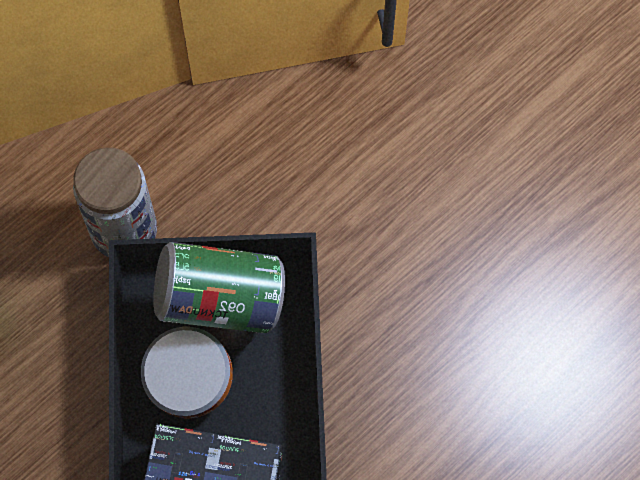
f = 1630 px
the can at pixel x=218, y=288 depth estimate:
1.49 meters.
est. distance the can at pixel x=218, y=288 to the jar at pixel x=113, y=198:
0.13 meters.
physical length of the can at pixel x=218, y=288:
0.12 meters.
